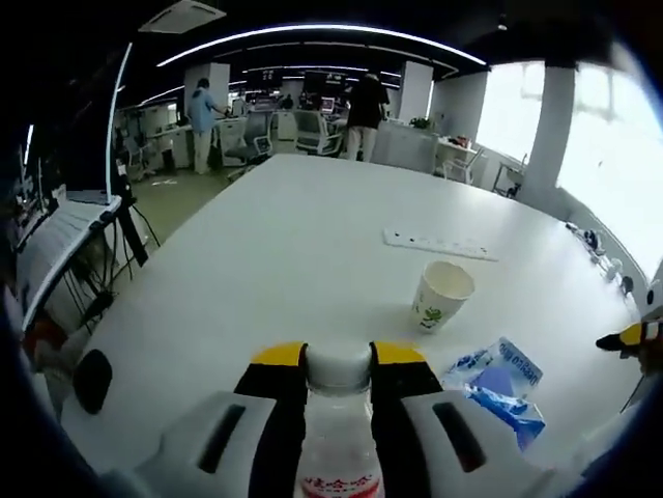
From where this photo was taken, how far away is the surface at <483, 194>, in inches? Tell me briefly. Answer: The surface at <483, 194> sits 32.7 in from the camera.
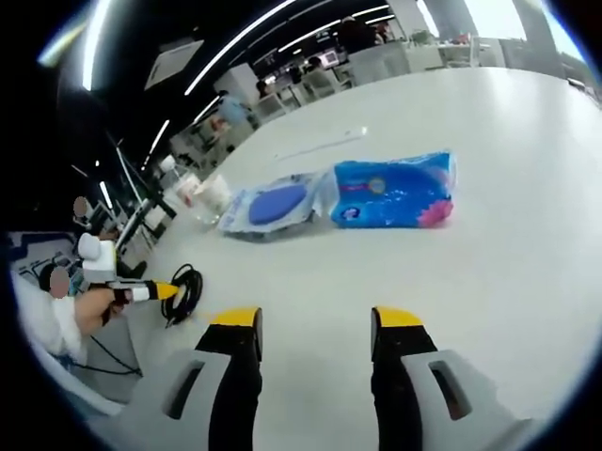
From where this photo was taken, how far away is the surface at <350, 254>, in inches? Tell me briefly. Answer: The surface at <350, 254> sits 7.2 in from the camera.
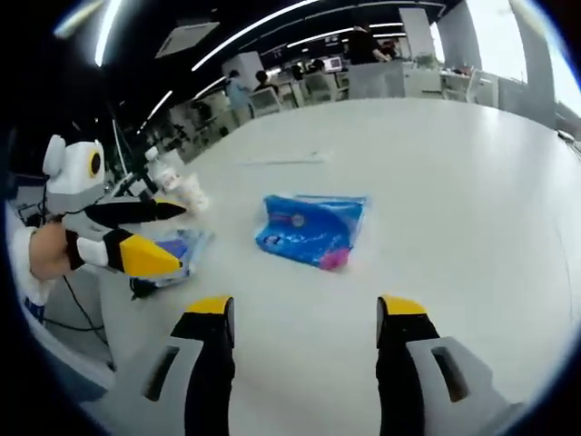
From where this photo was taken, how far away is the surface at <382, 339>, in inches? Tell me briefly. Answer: The surface at <382, 339> sits 2.6 in from the camera.
